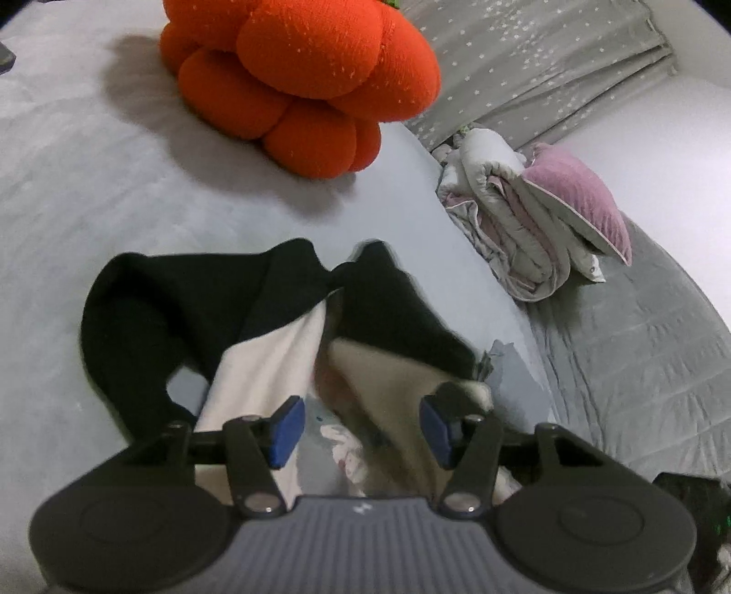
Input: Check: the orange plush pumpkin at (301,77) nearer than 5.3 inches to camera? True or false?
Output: False
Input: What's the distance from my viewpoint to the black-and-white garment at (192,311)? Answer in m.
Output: Roughly 0.174 meters.
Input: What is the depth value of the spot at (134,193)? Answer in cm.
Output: I'd say 19.8 centimeters.
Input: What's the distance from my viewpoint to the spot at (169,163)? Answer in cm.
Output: About 23.6 centimeters.
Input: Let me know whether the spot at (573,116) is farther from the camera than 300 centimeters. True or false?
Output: False
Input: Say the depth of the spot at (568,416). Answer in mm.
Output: Depth: 783 millimeters.
